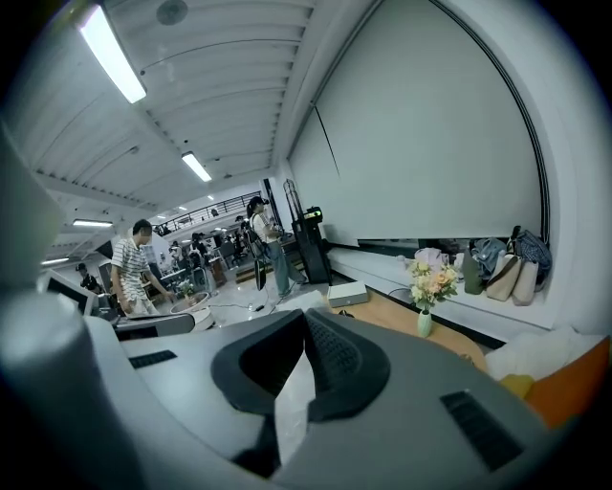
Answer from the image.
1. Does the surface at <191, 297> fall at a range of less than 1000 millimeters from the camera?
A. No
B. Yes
A
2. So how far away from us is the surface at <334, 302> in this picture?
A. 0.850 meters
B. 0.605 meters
A
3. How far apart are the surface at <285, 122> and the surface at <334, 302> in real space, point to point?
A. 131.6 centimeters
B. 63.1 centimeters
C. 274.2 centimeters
C
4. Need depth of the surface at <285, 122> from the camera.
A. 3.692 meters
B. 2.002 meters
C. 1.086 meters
B
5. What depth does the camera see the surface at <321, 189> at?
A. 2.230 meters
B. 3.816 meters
A
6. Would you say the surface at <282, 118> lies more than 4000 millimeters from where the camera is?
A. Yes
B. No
B
